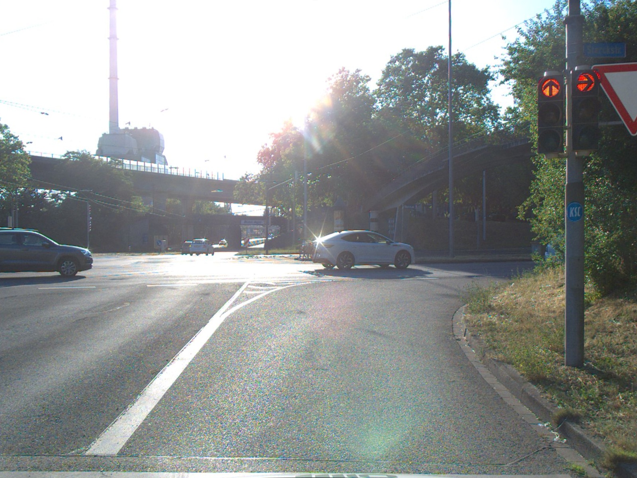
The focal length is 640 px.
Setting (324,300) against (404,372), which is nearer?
(404,372)

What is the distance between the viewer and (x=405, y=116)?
72.6m

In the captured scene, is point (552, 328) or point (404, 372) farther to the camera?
point (552, 328)

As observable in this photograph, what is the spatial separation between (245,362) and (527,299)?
6.80 metres

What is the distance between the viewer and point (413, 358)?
8.16 metres

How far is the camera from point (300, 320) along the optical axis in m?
11.5

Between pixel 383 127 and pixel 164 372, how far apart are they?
72.5 m

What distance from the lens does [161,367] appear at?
7.35m

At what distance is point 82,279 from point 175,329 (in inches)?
496

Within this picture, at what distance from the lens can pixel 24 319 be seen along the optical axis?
11520 mm

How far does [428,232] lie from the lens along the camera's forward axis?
7491 centimetres

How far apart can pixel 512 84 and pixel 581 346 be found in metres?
6.23

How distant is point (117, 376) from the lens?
23.0 ft

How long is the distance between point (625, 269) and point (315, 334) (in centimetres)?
589

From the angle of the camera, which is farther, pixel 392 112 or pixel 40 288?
pixel 392 112

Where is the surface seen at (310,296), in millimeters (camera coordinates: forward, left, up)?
(15759, 190, -1352)

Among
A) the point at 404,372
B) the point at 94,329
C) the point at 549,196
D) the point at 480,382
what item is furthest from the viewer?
the point at 549,196

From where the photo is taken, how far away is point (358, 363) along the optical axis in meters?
7.69

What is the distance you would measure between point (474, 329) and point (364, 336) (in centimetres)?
170

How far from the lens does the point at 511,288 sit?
15.5 meters

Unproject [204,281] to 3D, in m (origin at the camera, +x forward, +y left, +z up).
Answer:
(20.73, 3.69, -1.31)

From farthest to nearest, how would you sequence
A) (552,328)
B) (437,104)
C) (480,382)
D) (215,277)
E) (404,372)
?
(437,104) > (215,277) > (552,328) > (404,372) > (480,382)

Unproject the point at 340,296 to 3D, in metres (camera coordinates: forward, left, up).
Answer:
(15.83, -0.53, -1.36)
